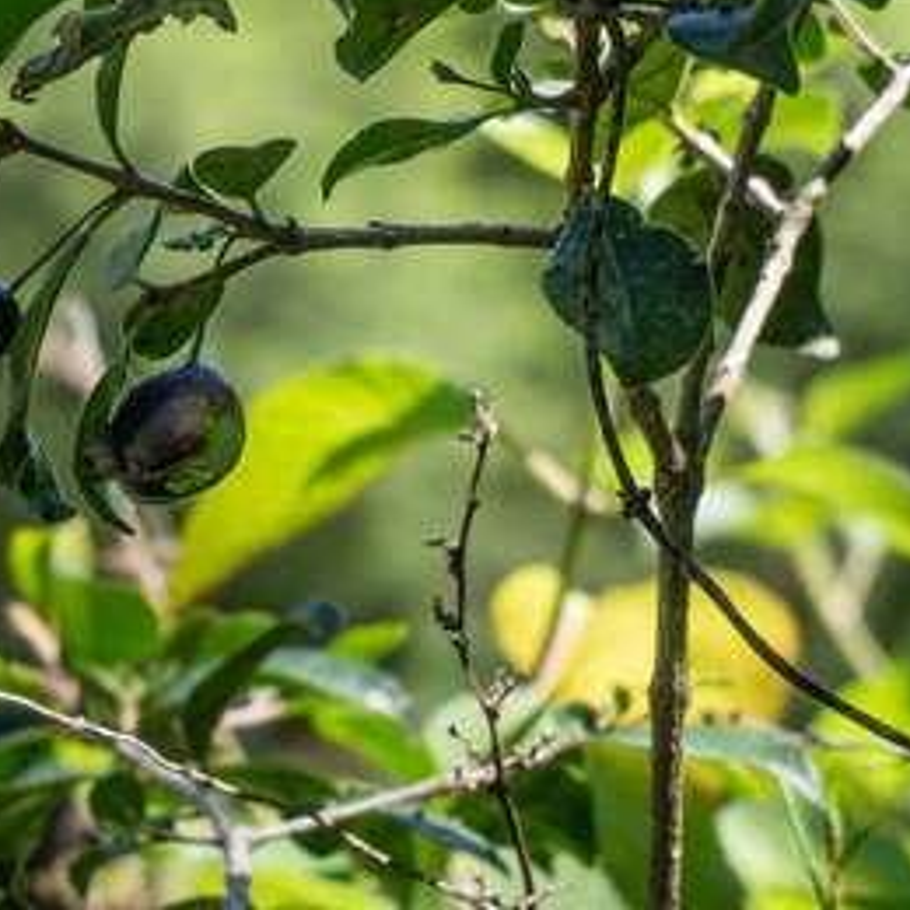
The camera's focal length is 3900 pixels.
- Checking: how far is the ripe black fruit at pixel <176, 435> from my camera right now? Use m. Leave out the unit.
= 0.405
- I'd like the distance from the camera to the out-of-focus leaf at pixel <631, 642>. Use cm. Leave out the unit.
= 64.9
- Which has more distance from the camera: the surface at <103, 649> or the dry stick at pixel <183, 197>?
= surface at <103, 649>
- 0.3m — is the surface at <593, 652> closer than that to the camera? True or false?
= false
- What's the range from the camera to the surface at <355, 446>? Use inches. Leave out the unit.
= 24.5
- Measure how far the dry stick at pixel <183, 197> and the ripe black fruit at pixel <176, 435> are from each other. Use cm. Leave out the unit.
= 2.5
